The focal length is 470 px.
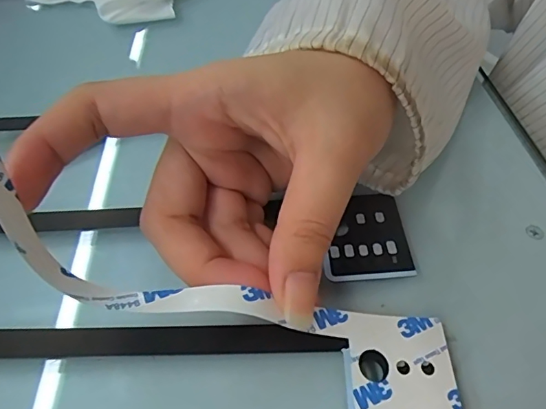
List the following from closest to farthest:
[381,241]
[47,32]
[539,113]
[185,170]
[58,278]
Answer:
[58,278]
[185,170]
[381,241]
[539,113]
[47,32]

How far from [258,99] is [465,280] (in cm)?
13.4

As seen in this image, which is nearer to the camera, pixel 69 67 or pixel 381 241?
pixel 381 241

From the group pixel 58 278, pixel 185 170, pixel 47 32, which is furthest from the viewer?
pixel 47 32

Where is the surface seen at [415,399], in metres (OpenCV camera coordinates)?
(0.046, 0.063, 0.154)

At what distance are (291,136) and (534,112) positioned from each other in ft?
0.564

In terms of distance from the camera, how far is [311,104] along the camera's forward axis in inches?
6.32

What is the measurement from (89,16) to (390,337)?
0.340m

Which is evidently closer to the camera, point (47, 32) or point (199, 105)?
point (199, 105)

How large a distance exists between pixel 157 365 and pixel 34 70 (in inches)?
12.91

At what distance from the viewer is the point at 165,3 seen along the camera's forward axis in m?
0.354

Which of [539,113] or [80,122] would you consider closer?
[80,122]

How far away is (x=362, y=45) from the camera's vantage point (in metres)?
0.168

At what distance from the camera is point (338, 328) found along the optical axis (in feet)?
0.537

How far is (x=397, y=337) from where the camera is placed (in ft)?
0.547

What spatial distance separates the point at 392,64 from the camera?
6.72 inches

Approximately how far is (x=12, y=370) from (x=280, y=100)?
13.1 cm

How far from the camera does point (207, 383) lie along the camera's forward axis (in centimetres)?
16.4

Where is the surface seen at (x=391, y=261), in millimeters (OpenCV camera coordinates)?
(49, 23, 193)

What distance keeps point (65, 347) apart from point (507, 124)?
237 millimetres

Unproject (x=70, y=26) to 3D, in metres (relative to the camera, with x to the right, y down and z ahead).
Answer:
(-0.161, -0.142, 0.381)

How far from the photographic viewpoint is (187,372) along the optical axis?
167 mm

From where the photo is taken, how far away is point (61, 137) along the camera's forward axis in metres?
0.155
